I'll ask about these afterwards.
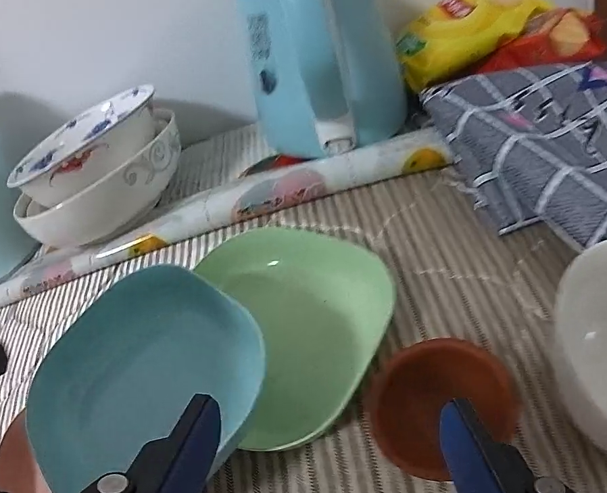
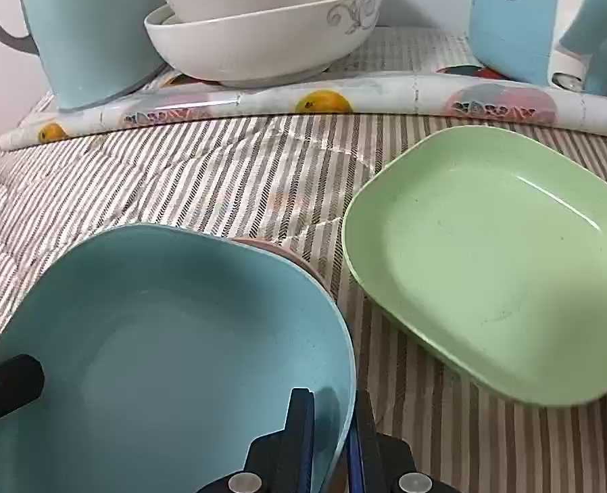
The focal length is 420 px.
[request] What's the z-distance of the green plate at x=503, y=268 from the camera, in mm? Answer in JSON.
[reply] {"estimate_mm": 192}
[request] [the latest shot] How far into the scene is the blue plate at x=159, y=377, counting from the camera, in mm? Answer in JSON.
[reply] {"estimate_mm": 149}
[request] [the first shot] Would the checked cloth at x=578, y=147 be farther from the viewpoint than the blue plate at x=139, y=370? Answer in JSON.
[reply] {"estimate": true}
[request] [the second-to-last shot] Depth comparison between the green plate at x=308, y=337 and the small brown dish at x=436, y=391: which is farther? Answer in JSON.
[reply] {"estimate": "green plate"}
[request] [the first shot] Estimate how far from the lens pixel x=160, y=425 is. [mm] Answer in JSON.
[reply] {"estimate_mm": 200}
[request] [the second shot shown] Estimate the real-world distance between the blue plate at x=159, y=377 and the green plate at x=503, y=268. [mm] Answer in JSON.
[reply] {"estimate_mm": 167}
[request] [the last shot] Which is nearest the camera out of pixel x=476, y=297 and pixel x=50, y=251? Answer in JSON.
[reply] {"estimate": "pixel x=476, y=297"}
